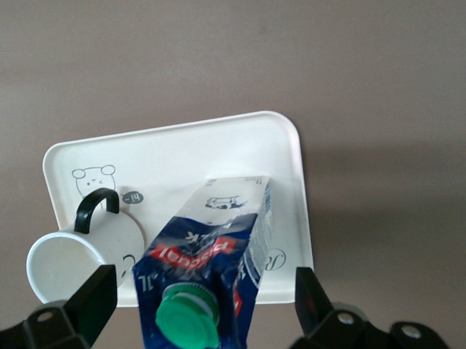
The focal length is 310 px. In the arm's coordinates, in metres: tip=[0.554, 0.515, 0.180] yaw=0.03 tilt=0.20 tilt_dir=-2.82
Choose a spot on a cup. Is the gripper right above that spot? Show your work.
Cup: pixel (65, 256)
Going straight down, the gripper lands at: (209, 274)
Error right in the image ~ -0.205 m
Error up in the image ~ -0.075 m, after correcting for the viewing angle (in raw pixels, the point is above the landing spot)
Image right, in the arm's axes = (cos(yaw), sin(yaw)) = (cos(0.03), sin(0.03)) = (1.000, 0.030)
Image up, in the arm's axes = (-sin(yaw), cos(yaw)) = (-0.030, 1.000)
Move = error right * image right + error up * image up = -0.205 * (1.000, 0.030) + (-0.075) * (-0.030, 1.000) = (-0.203, -0.081) m
New position = tip + move = (0.554, 0.515) + (-0.203, -0.081) = (0.351, 0.434) m
Distance to move = sqrt((-0.203)**2 + (-0.081)**2) = 0.219 m
Lined up (within 0.02 m)? 0.219 >= 0.02, so no
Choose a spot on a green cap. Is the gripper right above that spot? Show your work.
Green cap: pixel (188, 311)
Going straight down, the gripper lands at: (209, 274)
Error right in the image ~ -0.005 m
Error up in the image ~ -0.010 m
Image right, in the arm's axes = (cos(yaw), sin(yaw)) = (cos(0.03), sin(0.03)) = (1.000, 0.030)
Image up, in the arm's axes = (-sin(yaw), cos(yaw)) = (-0.030, 1.000)
Move = error right * image right + error up * image up = -0.005 * (1.000, 0.030) + (-0.010) * (-0.030, 1.000) = (-0.005, -0.010) m
New position = tip + move = (0.554, 0.515) + (-0.005, -0.010) = (0.549, 0.505) m
Distance to move = sqrt((-0.005)**2 + (-0.010)**2) = 0.011 m
Lined up (within 0.02 m)? 0.011 < 0.02, so yes
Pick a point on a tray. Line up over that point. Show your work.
Tray: pixel (154, 167)
Going straight down, the gripper lands at: (209, 274)
Error right in the image ~ -0.110 m
Error up in the image ~ 0.022 m
Image right, in the arm's axes = (cos(yaw), sin(yaw)) = (cos(0.03), sin(0.03)) = (1.000, 0.030)
Image up, in the arm's axes = (-sin(yaw), cos(yaw)) = (-0.030, 1.000)
Move = error right * image right + error up * image up = -0.110 * (1.000, 0.030) + 0.022 * (-0.030, 1.000) = (-0.111, 0.019) m
New position = tip + move = (0.554, 0.515) + (-0.111, 0.019) = (0.443, 0.534) m
Distance to move = sqrt((-0.111)**2 + 0.019**2) = 0.113 m
Lined up before moving (within 0.02 m)? 0.113 >= 0.02, so no
